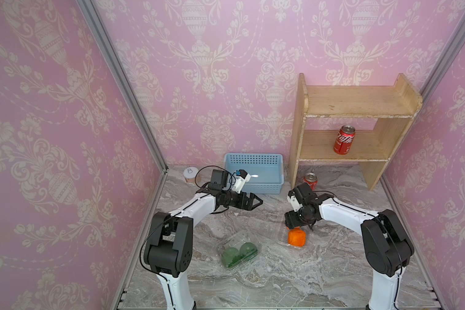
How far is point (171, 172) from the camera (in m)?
1.23
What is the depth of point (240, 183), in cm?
88.1
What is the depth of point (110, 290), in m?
0.84
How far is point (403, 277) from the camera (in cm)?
86.2
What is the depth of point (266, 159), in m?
1.20
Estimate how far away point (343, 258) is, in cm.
90.9
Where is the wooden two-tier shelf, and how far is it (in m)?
(374, 149), 0.998 m
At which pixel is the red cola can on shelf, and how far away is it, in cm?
(342, 146), 94.9 cm
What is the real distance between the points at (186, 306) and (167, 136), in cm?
80.0
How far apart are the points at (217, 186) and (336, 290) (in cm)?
57.5
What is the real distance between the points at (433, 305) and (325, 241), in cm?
41.6
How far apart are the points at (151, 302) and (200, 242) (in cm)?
26.9
